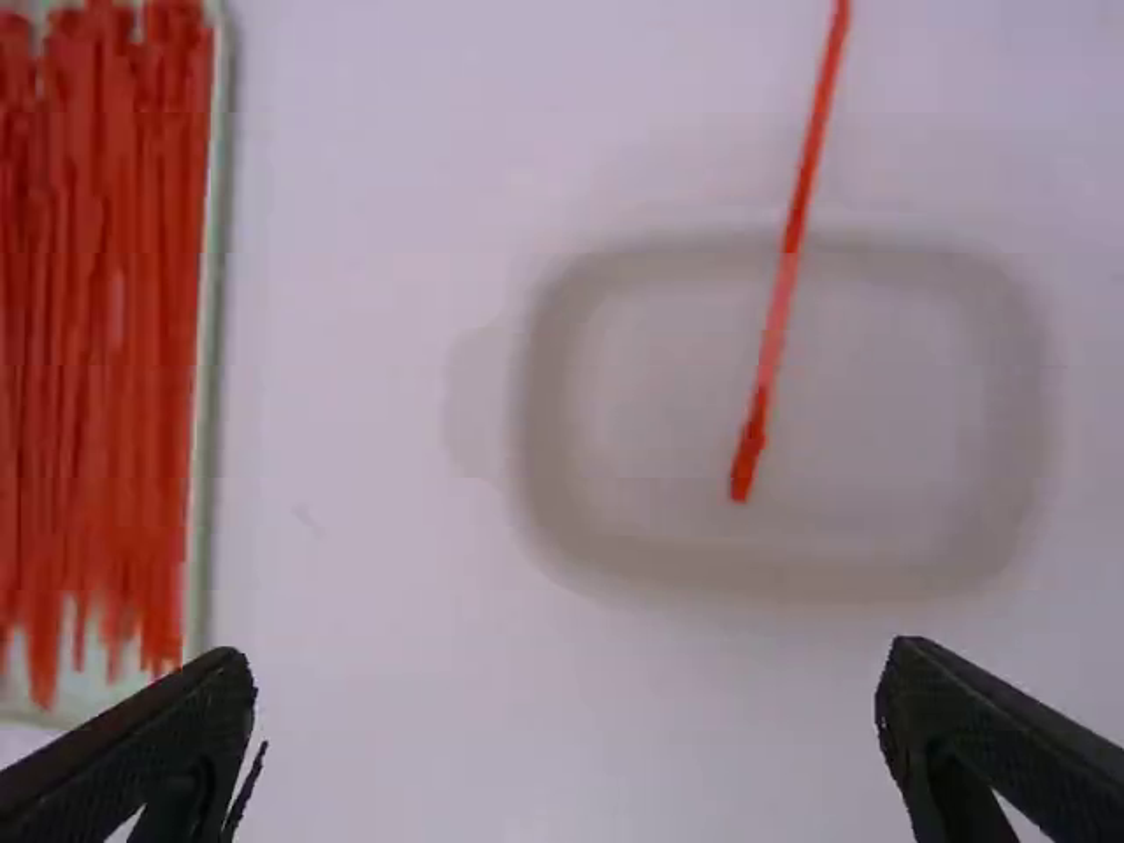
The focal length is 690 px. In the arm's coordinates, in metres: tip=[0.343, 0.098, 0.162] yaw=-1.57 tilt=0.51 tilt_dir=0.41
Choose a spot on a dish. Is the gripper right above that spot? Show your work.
Dish: at (562, 527)
Going straight down, the gripper lands at: (674, 519)
Gap right in the image ≈ -0.043 m
Gap up in the image ≈ -0.002 m
Image right, in the arm's axes = (cos(yaw), sin(yaw)) = (cos(-1.57), sin(-1.57)) = (0.001, -1.000)
Image up, in the arm's axes = (-sin(yaw), cos(yaw)) = (1.000, 0.001)
Move = gap right · image right + gap up · image up = -0.043 · (0.001, -1.000) + (-0.002) · (1.000, 0.001) = (-0.002, 0.043) m
Target = tip + move = (0.343, 0.098) + (-0.002, 0.043) = (0.341, 0.141) m
Distance to move = √((-0.002)² + 0.043²) = 0.043 m
Lined up (within 0.02 m)? 0.043 ≥ 0.02, so no
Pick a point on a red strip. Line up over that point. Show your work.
Red strip: at (782, 280)
Going straight down, the gripper lands at: (674, 519)
Gap right in the image ≈ 0.043 m
Gap up in the image ≈ 0.096 m
Image right, in the arm's axes = (cos(yaw), sin(yaw)) = (cos(-1.57), sin(-1.57)) = (0.001, -1.000)
Image up, in the arm's axes = (-sin(yaw), cos(yaw)) = (1.000, 0.001)
Move = gap right · image right + gap up · image up = 0.043 · (0.001, -1.000) + 0.096 · (1.000, 0.001) = (0.096, -0.043) m
Target = tip + move = (0.343, 0.098) + (0.096, -0.043) = (0.439, 0.055) m
Distance to move = √(0.096² + (-0.043)²) = 0.105 m
Lined up before moving (within 0.02 m)? 0.105 ≥ 0.02, so no
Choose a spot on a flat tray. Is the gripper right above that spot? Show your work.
Flat tray: at (104, 317)
Going straight down, the gripper lands at: (674, 519)
Gap right in the image ≈ -0.277 m
Gap up in the image ≈ 0.095 m
Image right, in the arm's axes = (cos(yaw), sin(yaw)) = (cos(-1.57), sin(-1.57)) = (0.001, -1.000)
Image up, in the arm's axes = (-sin(yaw), cos(yaw)) = (1.000, 0.001)
Move = gap right · image right + gap up · image up = -0.277 · (0.001, -1.000) + 0.095 · (1.000, 0.001) = (0.095, 0.277) m
Target = tip + move = (0.343, 0.098) + (0.095, 0.277) = (0.438, 0.375) m
Distance to move = √(0.095² + 0.277²) = 0.293 m
Lined up (within 0.02 m)? 0.293 ≥ 0.02, so no
